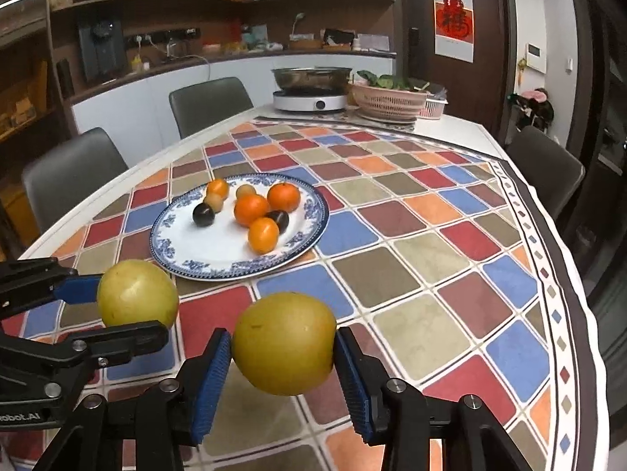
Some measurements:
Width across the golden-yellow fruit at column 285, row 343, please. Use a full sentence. The golden-yellow fruit at column 285, row 343 is roughly 4.2 centimetres across.
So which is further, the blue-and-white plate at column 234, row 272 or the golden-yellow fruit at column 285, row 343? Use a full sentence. Checking the blue-and-white plate at column 234, row 272 against the golden-yellow fruit at column 285, row 343, the farther from the camera turns out to be the blue-and-white plate.
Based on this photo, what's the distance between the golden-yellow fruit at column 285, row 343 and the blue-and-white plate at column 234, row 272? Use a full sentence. The golden-yellow fruit at column 285, row 343 and the blue-and-white plate at column 234, row 272 sit about 15.3 centimetres from each other.
